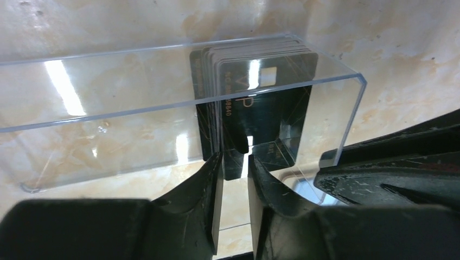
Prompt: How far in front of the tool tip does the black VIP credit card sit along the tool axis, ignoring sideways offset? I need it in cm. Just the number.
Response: 1.4

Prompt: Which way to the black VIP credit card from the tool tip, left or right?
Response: right

